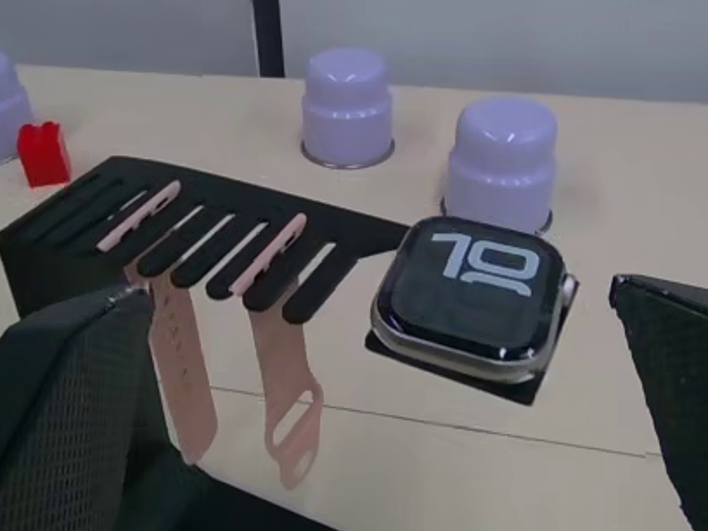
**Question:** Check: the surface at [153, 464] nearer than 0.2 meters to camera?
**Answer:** No.

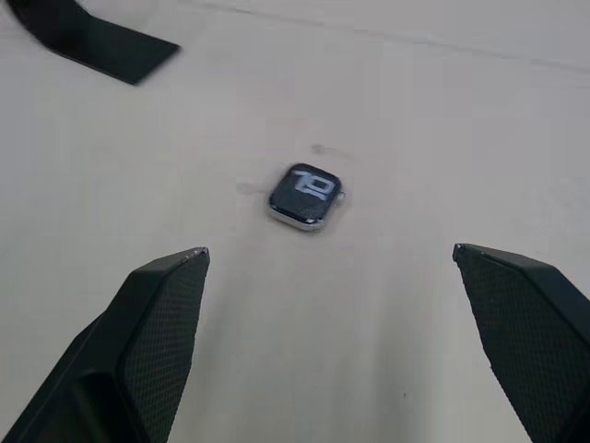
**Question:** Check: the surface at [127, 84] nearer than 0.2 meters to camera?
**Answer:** No.

